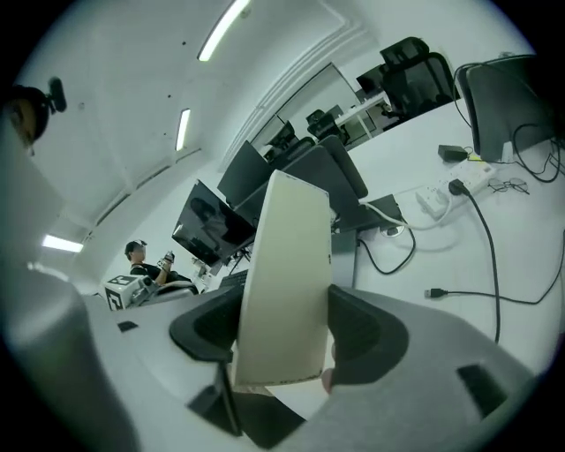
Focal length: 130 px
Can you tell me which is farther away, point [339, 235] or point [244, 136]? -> point [244, 136]
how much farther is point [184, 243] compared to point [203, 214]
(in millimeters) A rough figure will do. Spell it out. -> one hundred ninety-five millimetres
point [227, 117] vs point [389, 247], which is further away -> point [227, 117]
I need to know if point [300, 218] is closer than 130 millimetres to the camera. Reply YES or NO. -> YES
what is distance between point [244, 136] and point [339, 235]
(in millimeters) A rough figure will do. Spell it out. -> three thousand nine hundred seven millimetres
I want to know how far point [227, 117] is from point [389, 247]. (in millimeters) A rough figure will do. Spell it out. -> four thousand three hundred twenty-eight millimetres
